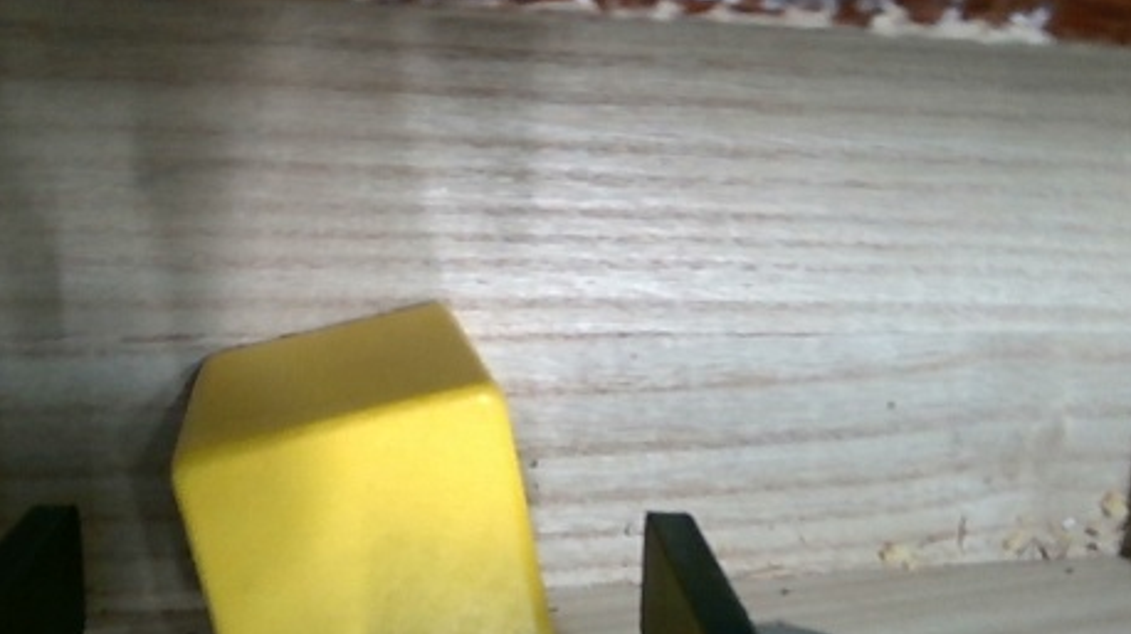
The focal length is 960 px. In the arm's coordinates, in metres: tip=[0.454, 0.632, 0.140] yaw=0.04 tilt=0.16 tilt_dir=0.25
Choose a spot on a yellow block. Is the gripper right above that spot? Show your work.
Yellow block: pixel (356, 546)
Where the gripper would land: (373, 536)
Error right in the image ≈ -0.005 m
Error up in the image ≈ 0.008 m
Image right, in the arm's axes = (cos(yaw), sin(yaw)) = (cos(0.04), sin(0.04)) = (0.999, 0.040)
Image up, in the arm's axes = (-sin(yaw), cos(yaw)) = (-0.040, 0.999)
Move = error right × image right + error up × image up = -0.005 × (0.999, 0.040) + 0.008 × (-0.040, 0.999) = (-0.005, 0.008) m
Goal = tip + move = (0.454, 0.632) + (-0.005, 0.008) = (0.449, 0.640) m
Length of the move = √((-0.005)² + 0.008²) = 0.009 m
Lined up (within 0.02 m)? 0.009 < 0.02, so yes
